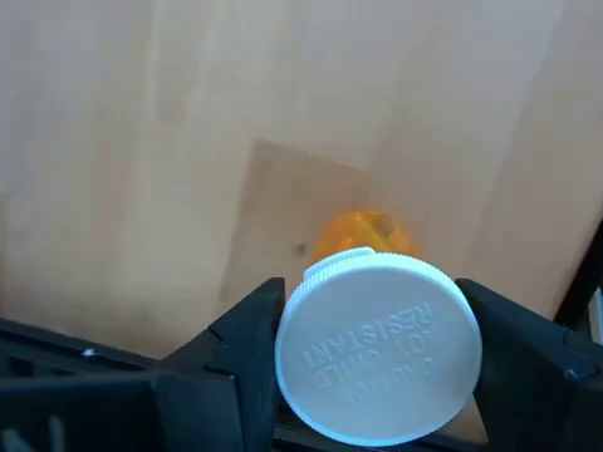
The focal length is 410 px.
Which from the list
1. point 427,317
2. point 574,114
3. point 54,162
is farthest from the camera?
point 54,162

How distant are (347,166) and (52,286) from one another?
0.14m

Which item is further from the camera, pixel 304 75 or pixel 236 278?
pixel 236 278

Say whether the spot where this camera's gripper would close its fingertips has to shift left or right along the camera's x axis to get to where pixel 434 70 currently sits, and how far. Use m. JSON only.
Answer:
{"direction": "right", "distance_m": 0.030}

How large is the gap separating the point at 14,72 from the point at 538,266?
0.733 feet

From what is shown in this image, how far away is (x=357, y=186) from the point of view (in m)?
0.16

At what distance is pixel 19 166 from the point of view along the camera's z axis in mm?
174

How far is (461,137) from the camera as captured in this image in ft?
0.50

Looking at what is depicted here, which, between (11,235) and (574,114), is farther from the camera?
(11,235)

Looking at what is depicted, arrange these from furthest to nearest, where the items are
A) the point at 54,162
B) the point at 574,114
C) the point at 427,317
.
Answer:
the point at 54,162 → the point at 574,114 → the point at 427,317

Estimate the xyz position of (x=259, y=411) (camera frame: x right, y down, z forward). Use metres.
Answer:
(-0.008, 0.037, 0.082)

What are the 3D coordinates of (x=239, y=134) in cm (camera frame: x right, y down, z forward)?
(-2.4, -3.6, 16.2)

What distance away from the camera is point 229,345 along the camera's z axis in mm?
69

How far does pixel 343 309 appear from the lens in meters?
0.09

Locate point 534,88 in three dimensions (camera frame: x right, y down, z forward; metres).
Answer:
(0.088, -0.052, 0.146)

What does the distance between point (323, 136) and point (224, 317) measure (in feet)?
0.32

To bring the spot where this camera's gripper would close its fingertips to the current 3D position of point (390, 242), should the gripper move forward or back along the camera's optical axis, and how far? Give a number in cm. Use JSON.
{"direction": "forward", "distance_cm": 3.9}

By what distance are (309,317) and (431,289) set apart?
0.086ft

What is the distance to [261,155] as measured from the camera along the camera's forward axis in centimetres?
16.3

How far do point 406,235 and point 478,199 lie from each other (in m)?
0.03

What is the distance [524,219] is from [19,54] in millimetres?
207

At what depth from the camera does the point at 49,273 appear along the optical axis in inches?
7.35

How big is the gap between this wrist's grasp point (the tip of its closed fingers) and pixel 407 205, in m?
0.07

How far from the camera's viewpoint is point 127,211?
6.90 inches

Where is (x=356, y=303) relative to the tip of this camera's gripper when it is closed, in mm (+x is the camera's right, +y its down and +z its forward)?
(-8, -4, -24)

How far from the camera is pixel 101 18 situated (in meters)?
0.15
